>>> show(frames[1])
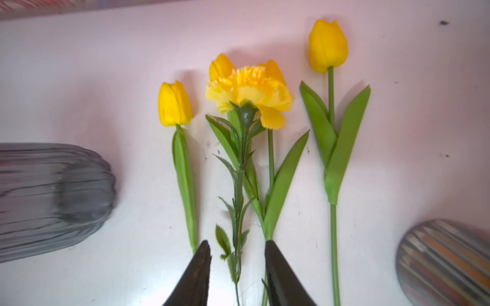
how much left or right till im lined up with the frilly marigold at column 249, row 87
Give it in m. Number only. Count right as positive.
+0.008

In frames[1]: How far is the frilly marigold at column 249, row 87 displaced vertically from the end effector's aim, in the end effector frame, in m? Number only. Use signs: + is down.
-0.072

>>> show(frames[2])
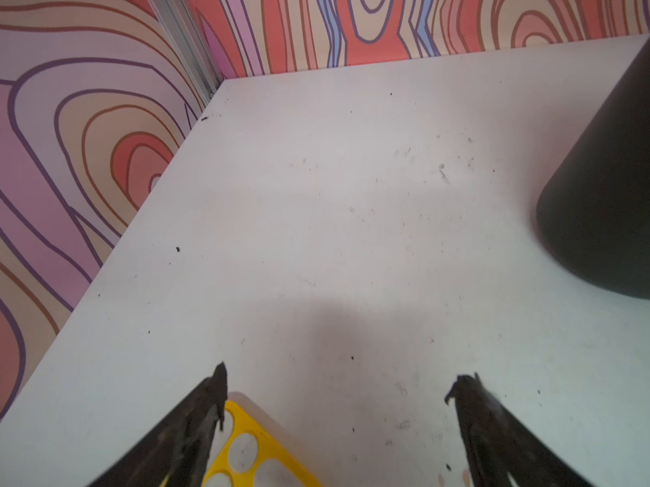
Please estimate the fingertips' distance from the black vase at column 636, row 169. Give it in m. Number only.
0.159

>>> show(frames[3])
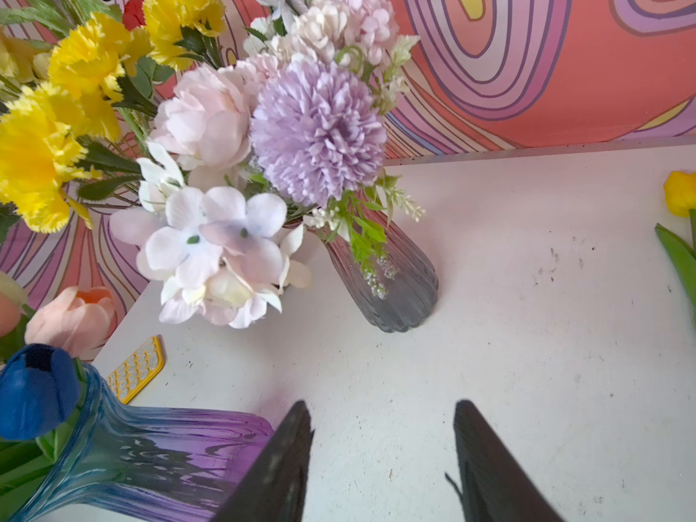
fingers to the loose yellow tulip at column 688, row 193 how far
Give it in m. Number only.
0.399

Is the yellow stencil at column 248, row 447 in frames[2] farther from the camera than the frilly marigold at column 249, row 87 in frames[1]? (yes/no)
Yes

